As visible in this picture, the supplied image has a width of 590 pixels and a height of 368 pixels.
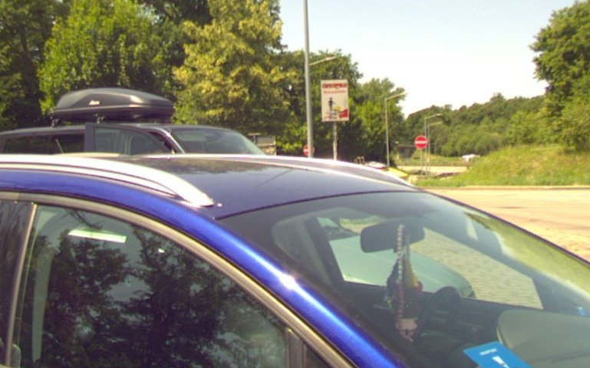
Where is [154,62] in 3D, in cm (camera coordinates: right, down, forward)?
(-659, -549, 3492)

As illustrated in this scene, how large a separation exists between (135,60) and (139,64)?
286mm

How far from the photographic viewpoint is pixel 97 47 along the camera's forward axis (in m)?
33.5

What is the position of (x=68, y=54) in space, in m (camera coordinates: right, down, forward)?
(-10.30, -5.70, 33.53)

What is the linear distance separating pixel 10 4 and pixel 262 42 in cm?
2691

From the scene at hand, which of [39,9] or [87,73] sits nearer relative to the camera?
[87,73]

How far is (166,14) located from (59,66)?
39677 mm

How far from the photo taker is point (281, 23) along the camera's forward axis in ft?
80.0

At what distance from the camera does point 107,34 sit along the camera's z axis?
110 feet

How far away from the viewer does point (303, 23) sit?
2721 cm

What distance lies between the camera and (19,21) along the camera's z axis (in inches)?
1678

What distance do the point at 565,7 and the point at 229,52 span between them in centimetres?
3670

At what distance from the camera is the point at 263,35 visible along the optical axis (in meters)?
24.6

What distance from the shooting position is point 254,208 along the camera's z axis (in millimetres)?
2517

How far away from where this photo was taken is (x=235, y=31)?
80.0 feet

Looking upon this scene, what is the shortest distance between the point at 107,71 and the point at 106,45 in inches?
57.6

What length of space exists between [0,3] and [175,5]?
91.1 ft

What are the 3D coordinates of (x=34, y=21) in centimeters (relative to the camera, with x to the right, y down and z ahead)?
(-1694, -1026, 4773)

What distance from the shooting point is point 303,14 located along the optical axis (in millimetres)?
27190
